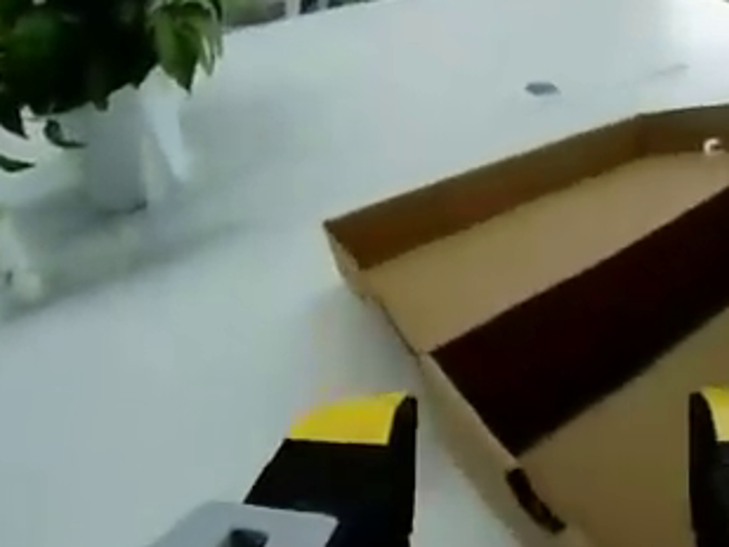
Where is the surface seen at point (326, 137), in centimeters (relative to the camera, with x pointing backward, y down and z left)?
(-52.9, -14.2, 4.5)

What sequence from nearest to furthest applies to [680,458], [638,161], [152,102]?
[680,458], [638,161], [152,102]

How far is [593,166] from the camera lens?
1.231 ft

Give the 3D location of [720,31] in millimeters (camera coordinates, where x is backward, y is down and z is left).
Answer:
(-643, -427, -612)

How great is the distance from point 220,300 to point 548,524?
28.9 centimetres

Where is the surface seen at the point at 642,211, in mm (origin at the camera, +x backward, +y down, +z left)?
(-254, -34, -159)

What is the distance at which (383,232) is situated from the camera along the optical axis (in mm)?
342

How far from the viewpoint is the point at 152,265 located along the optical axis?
42.3 centimetres

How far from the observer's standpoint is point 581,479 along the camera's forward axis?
22.5 centimetres

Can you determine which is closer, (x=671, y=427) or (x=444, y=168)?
(x=671, y=427)

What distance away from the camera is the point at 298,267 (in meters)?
0.388

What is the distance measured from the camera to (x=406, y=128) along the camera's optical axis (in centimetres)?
51.7

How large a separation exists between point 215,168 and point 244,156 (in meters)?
0.035

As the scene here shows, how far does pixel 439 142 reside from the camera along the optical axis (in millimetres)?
486

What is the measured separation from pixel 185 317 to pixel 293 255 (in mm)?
102

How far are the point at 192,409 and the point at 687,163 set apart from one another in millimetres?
393

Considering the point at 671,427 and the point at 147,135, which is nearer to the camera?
the point at 671,427

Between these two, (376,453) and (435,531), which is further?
(435,531)

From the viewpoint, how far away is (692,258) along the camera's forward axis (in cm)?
25.1

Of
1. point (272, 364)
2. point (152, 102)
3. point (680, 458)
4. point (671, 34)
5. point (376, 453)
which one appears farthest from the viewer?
point (671, 34)

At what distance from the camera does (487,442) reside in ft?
0.567

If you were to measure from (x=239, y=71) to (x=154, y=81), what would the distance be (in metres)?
0.332

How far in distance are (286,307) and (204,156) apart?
27.5 cm
